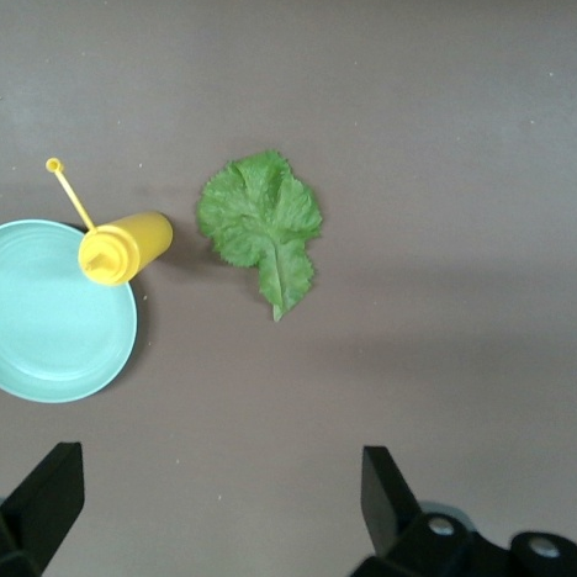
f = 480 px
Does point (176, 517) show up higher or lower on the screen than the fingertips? lower
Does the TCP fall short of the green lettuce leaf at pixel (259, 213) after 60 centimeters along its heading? nope
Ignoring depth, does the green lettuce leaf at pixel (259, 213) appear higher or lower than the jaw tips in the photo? higher
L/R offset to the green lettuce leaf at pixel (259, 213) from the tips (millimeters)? right: 15 millimeters
